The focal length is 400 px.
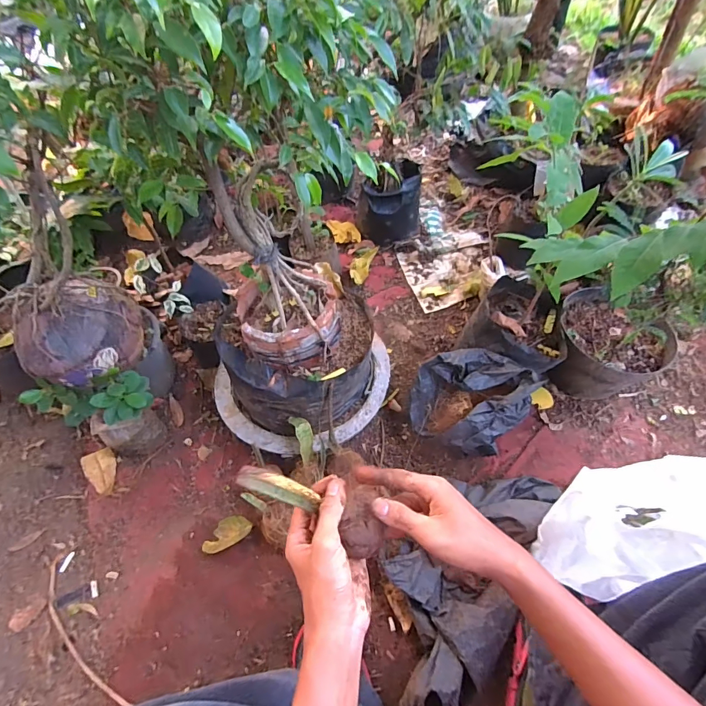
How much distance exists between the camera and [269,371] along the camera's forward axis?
0.702 metres

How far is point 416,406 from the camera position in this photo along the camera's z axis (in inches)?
30.84

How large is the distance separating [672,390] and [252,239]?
0.907 m

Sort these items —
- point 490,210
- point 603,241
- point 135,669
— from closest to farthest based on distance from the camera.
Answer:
point 603,241
point 135,669
point 490,210

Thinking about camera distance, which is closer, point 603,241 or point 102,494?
point 603,241

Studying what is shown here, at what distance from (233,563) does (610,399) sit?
820 millimetres

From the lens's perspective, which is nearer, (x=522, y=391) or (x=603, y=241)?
(x=603, y=241)

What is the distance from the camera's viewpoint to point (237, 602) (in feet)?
2.295

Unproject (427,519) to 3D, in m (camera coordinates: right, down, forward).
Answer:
(0.071, 0.157, 0.373)

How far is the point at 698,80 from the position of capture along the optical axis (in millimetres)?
991

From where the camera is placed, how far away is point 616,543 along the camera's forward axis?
0.510 meters

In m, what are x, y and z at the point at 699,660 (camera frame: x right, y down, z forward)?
(0.327, 0.290, 0.374)

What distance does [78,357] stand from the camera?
2.228 feet

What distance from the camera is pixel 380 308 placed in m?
1.031

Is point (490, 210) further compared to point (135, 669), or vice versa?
point (490, 210)

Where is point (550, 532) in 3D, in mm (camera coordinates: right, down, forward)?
(299, 272, 600)

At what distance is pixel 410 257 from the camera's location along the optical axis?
44.38 inches

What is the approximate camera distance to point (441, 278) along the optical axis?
1.075 meters

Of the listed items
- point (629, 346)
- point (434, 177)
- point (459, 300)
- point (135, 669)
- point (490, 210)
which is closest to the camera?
point (135, 669)

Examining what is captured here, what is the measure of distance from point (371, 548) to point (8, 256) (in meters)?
0.895

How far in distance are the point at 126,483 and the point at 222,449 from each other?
7.95 inches

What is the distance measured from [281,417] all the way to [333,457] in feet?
0.403

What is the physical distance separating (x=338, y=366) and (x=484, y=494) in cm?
34.3
